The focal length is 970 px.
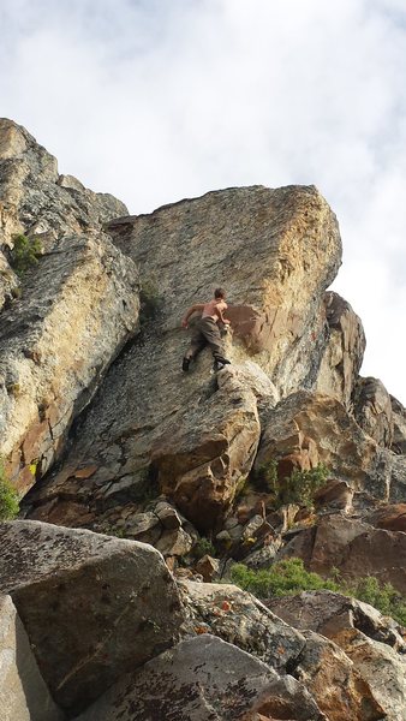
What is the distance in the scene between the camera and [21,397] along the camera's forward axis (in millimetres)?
19906

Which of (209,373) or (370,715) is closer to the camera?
(370,715)

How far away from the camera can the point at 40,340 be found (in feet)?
69.6

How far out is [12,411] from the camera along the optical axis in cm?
1947

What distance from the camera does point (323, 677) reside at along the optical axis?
9.11m

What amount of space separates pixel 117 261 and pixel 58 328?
15.4ft

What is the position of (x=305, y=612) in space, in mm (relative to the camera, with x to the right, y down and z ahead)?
(1186, 2906, 11203)

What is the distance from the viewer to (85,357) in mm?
22781

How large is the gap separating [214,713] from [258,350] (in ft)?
60.2

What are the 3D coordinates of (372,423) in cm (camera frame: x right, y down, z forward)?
(560, 208, 3194)

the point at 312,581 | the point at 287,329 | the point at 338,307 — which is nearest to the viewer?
the point at 312,581

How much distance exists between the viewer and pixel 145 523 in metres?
18.3

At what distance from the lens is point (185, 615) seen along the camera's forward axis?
29.0 ft

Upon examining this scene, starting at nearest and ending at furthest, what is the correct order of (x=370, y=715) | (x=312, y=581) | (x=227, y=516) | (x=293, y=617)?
(x=370, y=715) → (x=293, y=617) → (x=312, y=581) → (x=227, y=516)

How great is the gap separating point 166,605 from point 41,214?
851 inches

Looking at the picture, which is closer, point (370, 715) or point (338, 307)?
point (370, 715)

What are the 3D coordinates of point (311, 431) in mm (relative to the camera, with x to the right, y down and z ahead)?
(2434, 1600, 21719)

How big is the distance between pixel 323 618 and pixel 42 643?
4.26 metres

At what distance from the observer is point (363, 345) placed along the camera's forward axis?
35.5 metres

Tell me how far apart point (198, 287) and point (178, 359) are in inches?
162

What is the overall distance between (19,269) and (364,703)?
58.2 ft

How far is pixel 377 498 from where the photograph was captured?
22.3 metres
